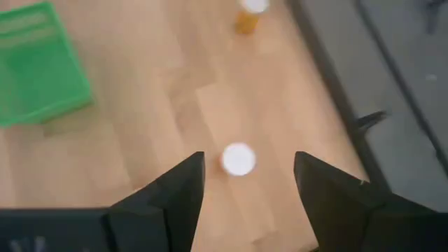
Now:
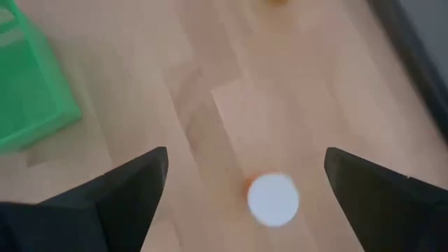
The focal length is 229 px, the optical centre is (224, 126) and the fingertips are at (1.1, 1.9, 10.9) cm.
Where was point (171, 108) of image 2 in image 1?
[165, 101]
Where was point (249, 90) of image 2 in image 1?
[224, 92]
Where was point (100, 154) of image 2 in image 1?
[107, 132]
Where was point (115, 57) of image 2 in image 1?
[121, 58]
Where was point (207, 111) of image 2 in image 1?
[192, 104]
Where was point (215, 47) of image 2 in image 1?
[200, 59]
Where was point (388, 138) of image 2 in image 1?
[312, 130]
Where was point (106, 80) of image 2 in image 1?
[113, 75]
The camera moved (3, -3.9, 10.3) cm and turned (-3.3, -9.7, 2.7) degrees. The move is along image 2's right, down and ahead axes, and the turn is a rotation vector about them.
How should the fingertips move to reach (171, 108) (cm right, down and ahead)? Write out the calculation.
Same point in image 1: (165, 101)
Lens distortion: small
Corrected for the turn = (165, 101) rotated by (3.3, 9.7, -2.7) degrees = (203, 90)
Disparity in x = 203 - 171 = 32 px
Pixels from centre = 203 - 224 = -21 px
Depth = (focal length · move right - pixels from centre · move ahead) / disparity = (229 · 3 - (-21) · 10.3) / 32 = (687 - (-216.3)) / 32 = 903.3 / 32 = 28.2 cm
Right of the camera = (x - centre x) · depth / focal length = (171 - 224) · 28.2 / 229 = -6.5 cm
Down from the camera = (y - centre y) · depth / focal length = (108 - 126) · 28.2 / 229 = -2.2 cm
From the fingertips = (right, down, depth) - fingertips = (-6.5, -2.2, 28.2) - (1.1, 1.9, 10.9) = (-7.6, -4.1, 17.3) cm
Would closing now pinch that exact spot? no
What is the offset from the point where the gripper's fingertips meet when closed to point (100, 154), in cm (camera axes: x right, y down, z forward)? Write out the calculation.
Same point in image 1: (107, 132)
Lens distortion: small
Corrected for the turn = (107, 132) rotated by (3.3, 9.7, -2.7) degrees = (153, 123)
Disparity in x = 153 - 100 = 53 px
Pixels from centre = 153 - 224 = -71 px
Depth = (focal length · move right - pixels from centre · move ahead) / disparity = (229 · 3 - (-71) · 10.3) / 53 = (687 - (-731.3)) / 53 = 1418.3 / 53 = 26.8 cm
Right of the camera ≈ -14.7 cm
Down from the camera ≈ 3.3 cm
From the fingertips = (right, down, depth) - fingertips = (-14.7, 3.3, 26.8) - (1.1, 1.9, 10.9) = (-15.8, 1.4, 15.9) cm
Would closing now pinch that exact spot? no
